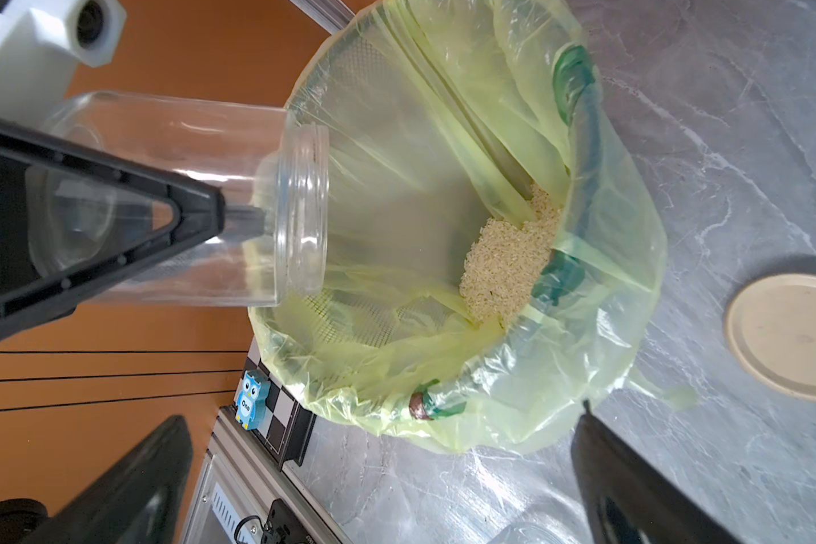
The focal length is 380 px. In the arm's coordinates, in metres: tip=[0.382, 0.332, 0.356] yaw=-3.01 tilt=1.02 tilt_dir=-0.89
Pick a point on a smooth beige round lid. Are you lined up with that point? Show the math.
Smooth beige round lid: pixel (809, 335)
Going straight down, the gripper lands at: (518, 410)
Error right in the picture ≈ 0.119 m
Error up in the picture ≈ 0.038 m
Picture right, in the arm's axes = (cos(yaw), sin(yaw)) = (cos(-3.01), sin(-3.01)) = (-0.991, -0.131)
Picture up, in the arm's axes = (-sin(yaw), cos(yaw)) = (0.131, -0.991)
Move = error right × picture right + error up × picture up = 0.119 × (-0.991, -0.131) + 0.038 × (0.131, -0.991) = (-0.113, -0.053) m
Target = tip + move = (0.382, 0.332) + (-0.113, -0.053) = (0.269, 0.279) m
Length of the move = √((-0.113)² + (-0.053)²) = 0.125 m
Lined up (within 0.02 m)? 0.125 ≥ 0.02, so no
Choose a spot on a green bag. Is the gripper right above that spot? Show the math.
Green bag: pixel (451, 90)
Going straight down, the gripper lands at: (518, 410)
Error right in the picture ≈ -0.043 m
Error up in the picture ≈ 0.191 m
Picture right, in the arm's axes = (cos(yaw), sin(yaw)) = (cos(-3.01), sin(-3.01)) = (-0.991, -0.131)
Picture up, in the arm's axes = (-sin(yaw), cos(yaw)) = (0.131, -0.991)
Move = error right × picture right + error up × picture up = -0.043 × (-0.991, -0.131) + 0.191 × (0.131, -0.991) = (0.068, -0.184) m
Target = tip + move = (0.382, 0.332) + (0.068, -0.184) = (0.450, 0.148) m
Length of the move = √(0.068² + (-0.184)²) = 0.196 m
Lined up (within 0.02 m)? 0.196 ≥ 0.02, so no
